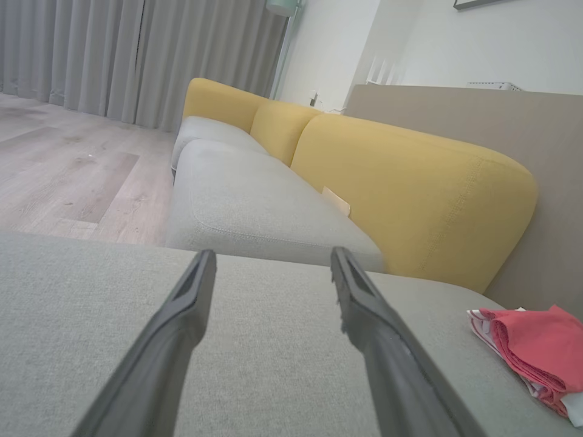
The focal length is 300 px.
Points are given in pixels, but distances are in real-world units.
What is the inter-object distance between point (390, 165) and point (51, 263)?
918mm

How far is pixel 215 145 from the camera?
143.0 cm

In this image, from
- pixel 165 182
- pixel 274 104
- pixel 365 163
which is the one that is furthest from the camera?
pixel 274 104

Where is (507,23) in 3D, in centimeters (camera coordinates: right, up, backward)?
(93.4, 84.4, -132.4)

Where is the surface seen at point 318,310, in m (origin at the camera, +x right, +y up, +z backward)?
(0.035, -0.120, -0.386)

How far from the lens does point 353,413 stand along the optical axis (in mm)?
258

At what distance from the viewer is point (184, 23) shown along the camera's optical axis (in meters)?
3.12

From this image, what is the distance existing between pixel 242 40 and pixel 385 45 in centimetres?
208.4

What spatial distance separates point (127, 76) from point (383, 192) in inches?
129.88

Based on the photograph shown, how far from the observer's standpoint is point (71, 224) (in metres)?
1.05

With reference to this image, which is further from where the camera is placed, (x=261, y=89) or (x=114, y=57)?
(x=261, y=89)

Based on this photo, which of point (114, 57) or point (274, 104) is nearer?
point (274, 104)

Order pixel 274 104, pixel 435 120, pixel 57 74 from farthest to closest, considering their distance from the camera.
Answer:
1. pixel 57 74
2. pixel 274 104
3. pixel 435 120

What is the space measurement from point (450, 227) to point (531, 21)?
1.10 m

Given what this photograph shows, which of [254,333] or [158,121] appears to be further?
[158,121]

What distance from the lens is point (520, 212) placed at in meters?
0.81

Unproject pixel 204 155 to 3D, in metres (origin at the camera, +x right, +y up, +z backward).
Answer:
(-0.353, 0.256, -1.199)

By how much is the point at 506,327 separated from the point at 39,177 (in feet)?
5.87

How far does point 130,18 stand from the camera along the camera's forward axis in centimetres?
293.0

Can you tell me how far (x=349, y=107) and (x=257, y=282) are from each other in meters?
1.76

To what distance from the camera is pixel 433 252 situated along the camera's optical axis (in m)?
0.80

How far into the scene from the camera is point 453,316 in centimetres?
50.5

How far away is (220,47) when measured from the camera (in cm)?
331.7
